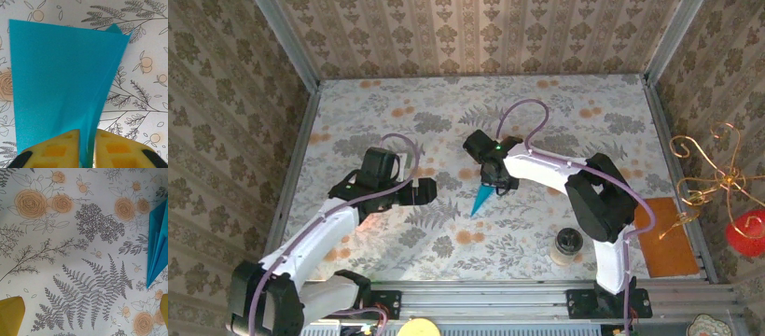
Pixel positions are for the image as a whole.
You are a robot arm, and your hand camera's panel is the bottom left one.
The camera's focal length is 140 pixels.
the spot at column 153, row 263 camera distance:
229 millimeters
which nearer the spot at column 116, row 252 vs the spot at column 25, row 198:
the spot at column 25, row 198
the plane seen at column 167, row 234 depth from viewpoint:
234 millimeters
